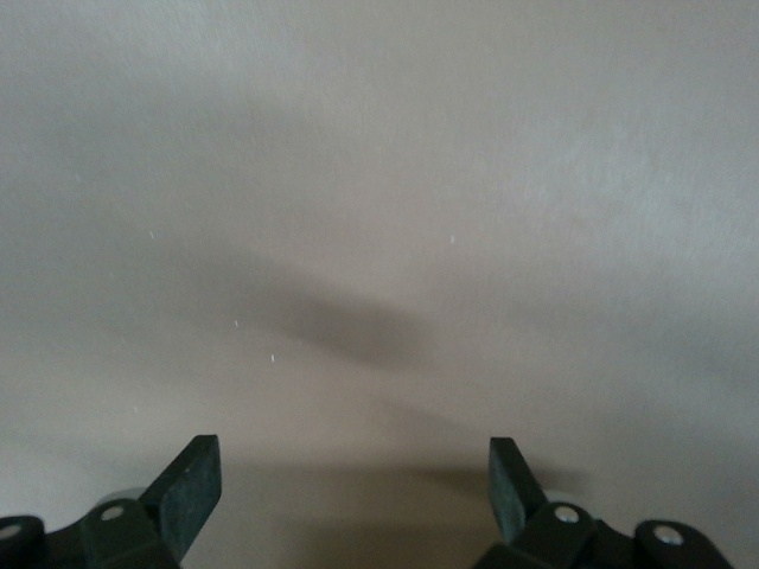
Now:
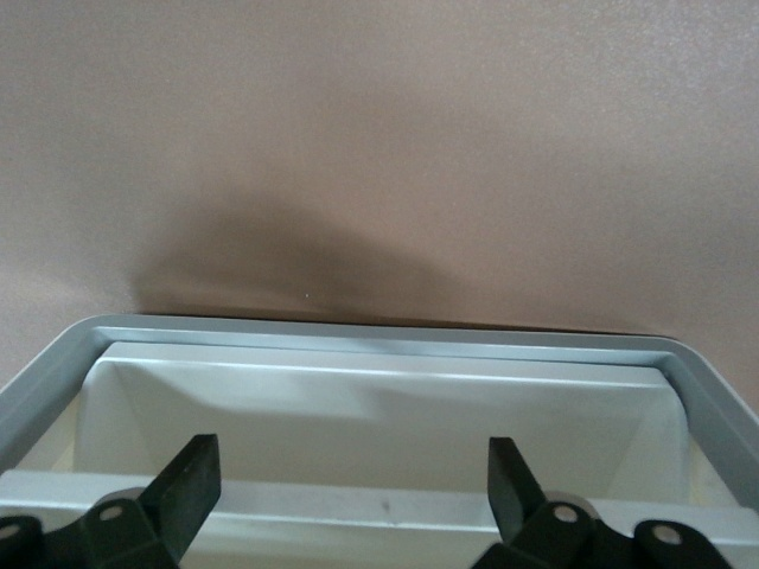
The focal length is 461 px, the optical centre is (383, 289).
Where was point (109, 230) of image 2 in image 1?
out of view
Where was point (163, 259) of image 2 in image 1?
out of view
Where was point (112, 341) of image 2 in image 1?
out of view
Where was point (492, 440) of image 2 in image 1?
on the gripper
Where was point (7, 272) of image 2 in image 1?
out of view
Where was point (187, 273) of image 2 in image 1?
out of view
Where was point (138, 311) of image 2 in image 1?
out of view
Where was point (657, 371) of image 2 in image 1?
out of view
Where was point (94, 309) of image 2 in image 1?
out of view
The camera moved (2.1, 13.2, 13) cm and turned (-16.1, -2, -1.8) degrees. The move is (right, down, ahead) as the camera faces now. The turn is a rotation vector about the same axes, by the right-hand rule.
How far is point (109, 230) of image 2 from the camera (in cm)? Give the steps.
Match in image 1: out of view, so can't triangulate
Estimated depth ≈ 20.4 cm
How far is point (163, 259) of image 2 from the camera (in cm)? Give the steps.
Match in image 1: out of view, so can't triangulate
Estimated depth ≈ 21.0 cm
